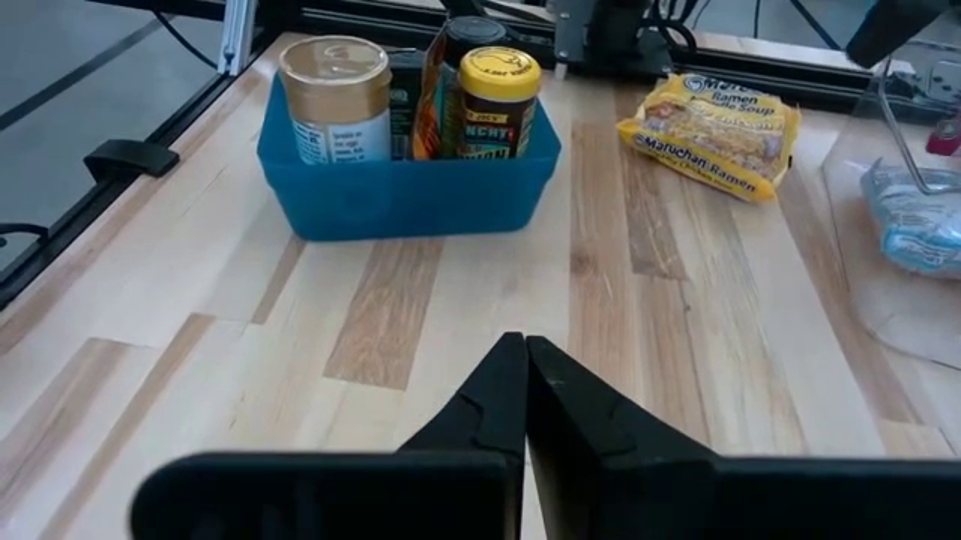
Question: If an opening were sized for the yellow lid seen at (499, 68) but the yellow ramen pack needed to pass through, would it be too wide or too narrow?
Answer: too narrow

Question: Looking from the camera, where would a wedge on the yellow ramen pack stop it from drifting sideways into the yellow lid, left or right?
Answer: left

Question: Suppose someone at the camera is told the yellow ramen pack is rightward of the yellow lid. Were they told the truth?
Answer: yes

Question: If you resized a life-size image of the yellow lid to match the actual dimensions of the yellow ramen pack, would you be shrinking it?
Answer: no

